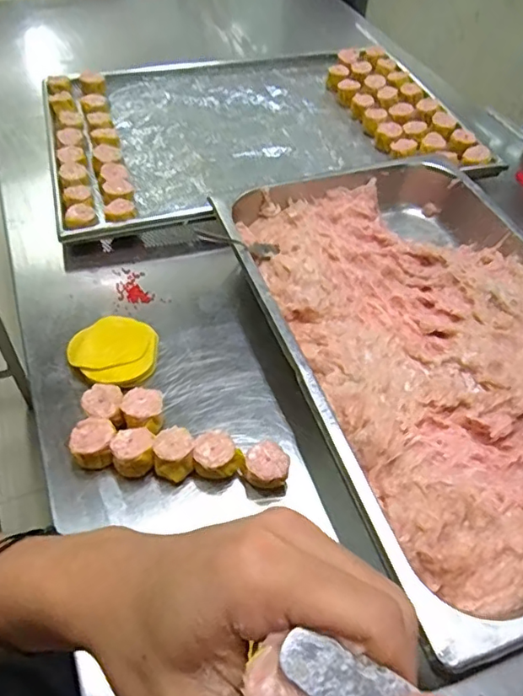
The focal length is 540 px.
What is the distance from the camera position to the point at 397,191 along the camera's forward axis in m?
0.726

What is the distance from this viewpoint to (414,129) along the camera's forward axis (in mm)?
833

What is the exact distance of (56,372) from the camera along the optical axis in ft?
1.809

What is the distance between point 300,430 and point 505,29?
1466 mm

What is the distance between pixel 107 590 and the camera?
0.209 metres

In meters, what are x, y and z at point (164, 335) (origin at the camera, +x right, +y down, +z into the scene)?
(-0.105, -0.013, 0.594)

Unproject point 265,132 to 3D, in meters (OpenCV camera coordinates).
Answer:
(0.006, -0.346, 0.874)

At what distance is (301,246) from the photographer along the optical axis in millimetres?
608

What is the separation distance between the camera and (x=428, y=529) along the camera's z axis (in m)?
0.407

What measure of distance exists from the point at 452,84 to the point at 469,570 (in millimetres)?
1599

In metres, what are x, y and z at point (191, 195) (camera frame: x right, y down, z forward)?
(-0.096, -0.211, 0.753)

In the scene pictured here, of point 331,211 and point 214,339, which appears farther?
point 331,211

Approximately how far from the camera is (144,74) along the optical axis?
93.1cm

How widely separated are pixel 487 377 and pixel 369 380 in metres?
0.116

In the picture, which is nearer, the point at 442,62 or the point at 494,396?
the point at 494,396

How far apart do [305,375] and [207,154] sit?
1.574 feet

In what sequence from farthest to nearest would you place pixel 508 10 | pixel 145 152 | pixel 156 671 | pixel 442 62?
1. pixel 442 62
2. pixel 508 10
3. pixel 145 152
4. pixel 156 671

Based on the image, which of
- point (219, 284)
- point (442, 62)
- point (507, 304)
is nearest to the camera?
point (507, 304)

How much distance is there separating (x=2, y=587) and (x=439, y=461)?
0.339 metres

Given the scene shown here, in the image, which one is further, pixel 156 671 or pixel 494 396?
pixel 494 396

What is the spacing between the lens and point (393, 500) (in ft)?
1.387

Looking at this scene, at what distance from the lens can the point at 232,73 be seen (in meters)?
0.964

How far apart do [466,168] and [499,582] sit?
586 millimetres
